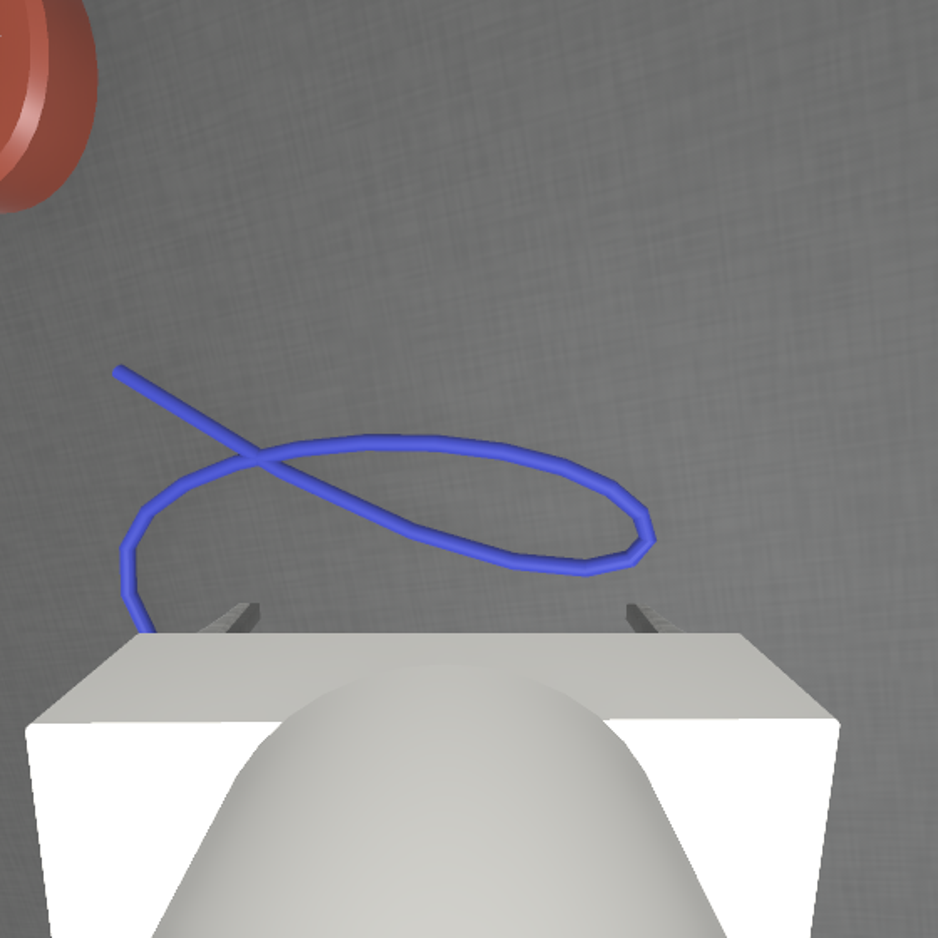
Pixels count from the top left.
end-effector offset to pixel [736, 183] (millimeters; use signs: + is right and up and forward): +78, +114, +12
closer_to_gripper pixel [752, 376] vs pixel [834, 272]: pixel [752, 376]
